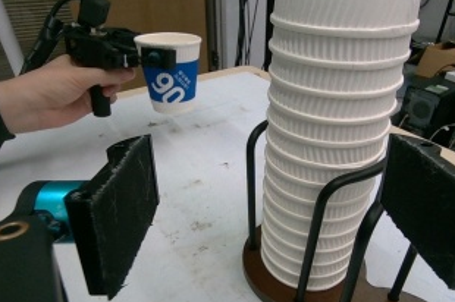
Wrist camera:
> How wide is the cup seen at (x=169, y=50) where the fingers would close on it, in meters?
0.065m
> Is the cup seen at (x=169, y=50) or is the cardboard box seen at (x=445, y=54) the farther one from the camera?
the cardboard box
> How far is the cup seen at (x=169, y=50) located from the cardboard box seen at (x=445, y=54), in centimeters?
250.8cm
